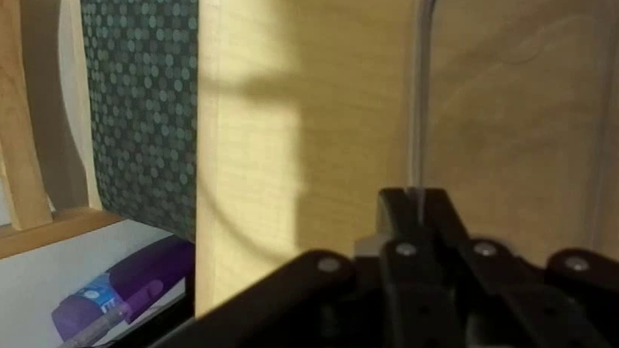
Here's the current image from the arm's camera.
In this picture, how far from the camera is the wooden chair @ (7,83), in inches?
Looks like 31.9 in.
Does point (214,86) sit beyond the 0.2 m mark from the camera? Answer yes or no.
yes
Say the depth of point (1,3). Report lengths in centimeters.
77.4 cm, roughly.
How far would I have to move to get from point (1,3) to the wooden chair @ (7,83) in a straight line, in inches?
I get 4.4 in.
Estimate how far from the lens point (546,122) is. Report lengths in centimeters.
That's 20.6 cm.
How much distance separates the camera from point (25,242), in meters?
Close to 0.852 m.
